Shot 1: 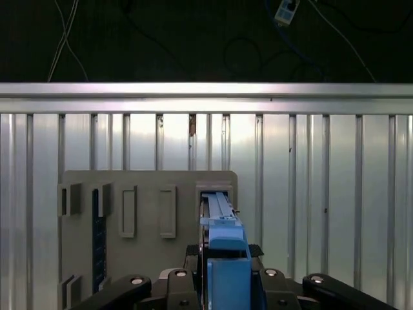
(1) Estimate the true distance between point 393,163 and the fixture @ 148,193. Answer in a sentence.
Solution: It comes to 29.6 cm.
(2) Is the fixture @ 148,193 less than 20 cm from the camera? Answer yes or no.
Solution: No.
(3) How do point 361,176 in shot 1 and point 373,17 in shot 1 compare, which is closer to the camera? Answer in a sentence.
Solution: Point 361,176 in shot 1 is closest.
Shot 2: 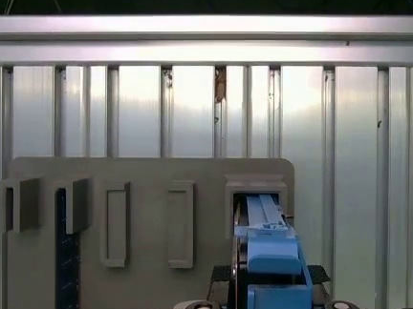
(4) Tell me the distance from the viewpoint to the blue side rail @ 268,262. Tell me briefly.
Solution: 12.1 cm, roughly.
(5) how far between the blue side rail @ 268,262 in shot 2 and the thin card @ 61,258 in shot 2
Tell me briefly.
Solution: About 18.7 cm apart.
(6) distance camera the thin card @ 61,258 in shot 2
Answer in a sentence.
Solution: It's about 26.4 cm away.
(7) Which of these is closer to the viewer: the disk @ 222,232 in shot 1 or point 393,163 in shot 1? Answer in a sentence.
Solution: The disk @ 222,232 in shot 1 is closer.
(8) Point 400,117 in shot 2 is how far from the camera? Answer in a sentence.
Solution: Its depth is about 26.6 cm.
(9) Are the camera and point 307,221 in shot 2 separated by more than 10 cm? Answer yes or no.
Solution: Yes.
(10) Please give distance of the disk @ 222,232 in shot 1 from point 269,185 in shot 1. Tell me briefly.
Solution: Close to 19.3 cm.
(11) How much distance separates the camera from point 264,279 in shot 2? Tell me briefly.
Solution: Somewhere near 12.4 cm.
